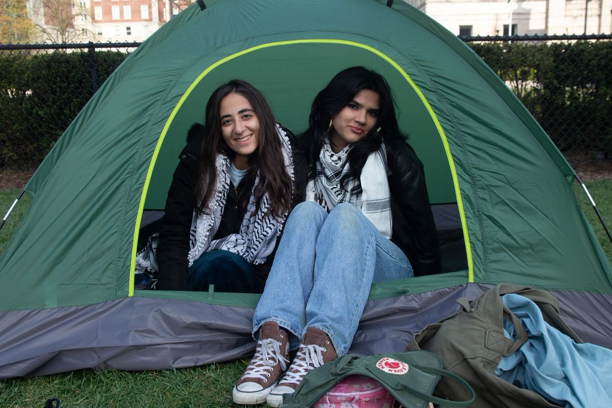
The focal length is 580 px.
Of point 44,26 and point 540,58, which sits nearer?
point 540,58

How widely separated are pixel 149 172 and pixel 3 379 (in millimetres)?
836

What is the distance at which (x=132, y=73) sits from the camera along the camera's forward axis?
2.18 m

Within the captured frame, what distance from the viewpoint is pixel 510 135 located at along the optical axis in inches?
84.8

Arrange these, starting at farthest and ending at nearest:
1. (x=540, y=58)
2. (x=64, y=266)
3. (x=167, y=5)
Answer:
(x=167, y=5), (x=540, y=58), (x=64, y=266)

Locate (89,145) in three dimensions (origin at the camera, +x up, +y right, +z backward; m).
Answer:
(0.22, -0.80, -2.12)

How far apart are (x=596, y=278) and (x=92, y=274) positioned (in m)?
1.82

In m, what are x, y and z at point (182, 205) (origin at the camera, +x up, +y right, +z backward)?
(0.00, -0.50, -2.34)

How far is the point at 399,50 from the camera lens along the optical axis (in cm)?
224

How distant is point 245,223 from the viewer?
93.9 inches

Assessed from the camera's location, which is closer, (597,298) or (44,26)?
(597,298)

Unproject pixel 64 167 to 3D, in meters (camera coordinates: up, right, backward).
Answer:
(0.13, -0.89, -2.11)

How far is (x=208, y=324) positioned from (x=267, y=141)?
0.77 m

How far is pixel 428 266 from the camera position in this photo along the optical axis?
2324mm

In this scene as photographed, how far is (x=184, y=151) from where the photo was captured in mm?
2382

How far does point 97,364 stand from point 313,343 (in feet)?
2.46

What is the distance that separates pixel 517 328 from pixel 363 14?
52.4 inches

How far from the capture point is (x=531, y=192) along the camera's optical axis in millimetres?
2156

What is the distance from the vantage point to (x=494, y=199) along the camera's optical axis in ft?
7.07

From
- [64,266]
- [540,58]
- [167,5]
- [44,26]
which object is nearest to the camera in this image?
[64,266]

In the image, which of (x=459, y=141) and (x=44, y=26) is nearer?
(x=459, y=141)

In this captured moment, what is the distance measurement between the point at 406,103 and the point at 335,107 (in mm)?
1434

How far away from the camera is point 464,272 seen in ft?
7.06
